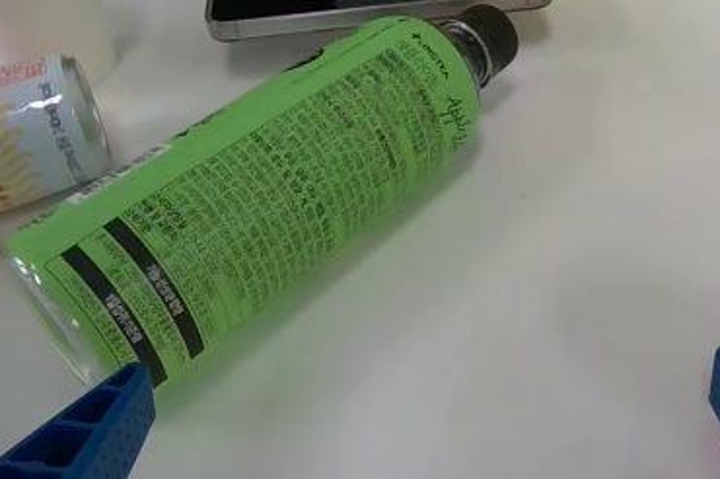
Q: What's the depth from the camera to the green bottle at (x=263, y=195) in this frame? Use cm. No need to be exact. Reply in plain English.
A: From where the picture was taken, the green bottle at (x=263, y=195) is about 23 cm away.
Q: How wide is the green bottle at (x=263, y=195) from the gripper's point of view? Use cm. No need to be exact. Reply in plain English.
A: The width of the green bottle at (x=263, y=195) is 6 cm.
